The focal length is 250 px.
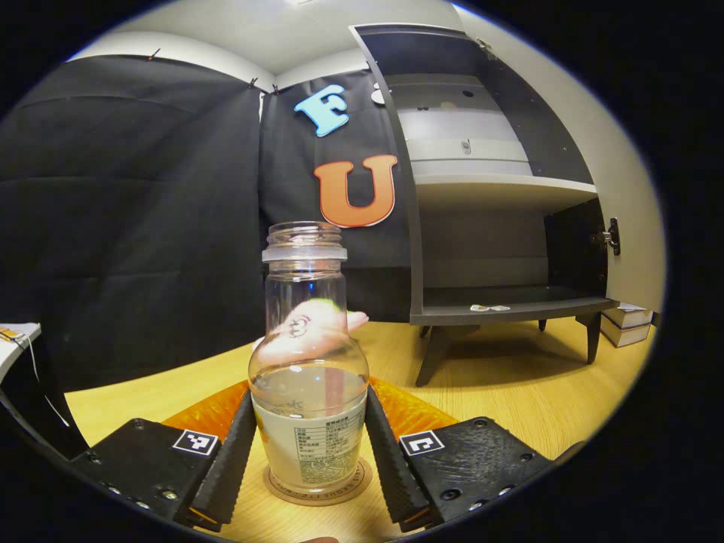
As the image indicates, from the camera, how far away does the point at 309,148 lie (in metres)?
0.817

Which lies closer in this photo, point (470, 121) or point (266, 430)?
point (266, 430)

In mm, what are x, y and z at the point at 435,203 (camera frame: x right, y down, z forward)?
(135, -135, 401)

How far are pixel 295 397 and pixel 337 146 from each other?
0.920 meters

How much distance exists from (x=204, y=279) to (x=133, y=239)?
29.7cm

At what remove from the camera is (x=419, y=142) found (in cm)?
52.3

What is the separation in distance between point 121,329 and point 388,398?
2.717 ft

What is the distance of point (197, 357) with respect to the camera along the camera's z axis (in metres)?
0.636

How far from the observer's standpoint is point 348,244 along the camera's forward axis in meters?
0.770

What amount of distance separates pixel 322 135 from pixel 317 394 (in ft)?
3.262

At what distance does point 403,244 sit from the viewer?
2.355 feet

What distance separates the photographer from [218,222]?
0.702 metres

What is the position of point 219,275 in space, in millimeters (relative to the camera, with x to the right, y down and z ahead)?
(-477, 15, 707)

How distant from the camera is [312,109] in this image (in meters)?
0.820

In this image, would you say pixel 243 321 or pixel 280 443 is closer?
pixel 280 443

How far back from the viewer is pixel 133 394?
0.631ft

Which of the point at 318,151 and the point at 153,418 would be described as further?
the point at 318,151
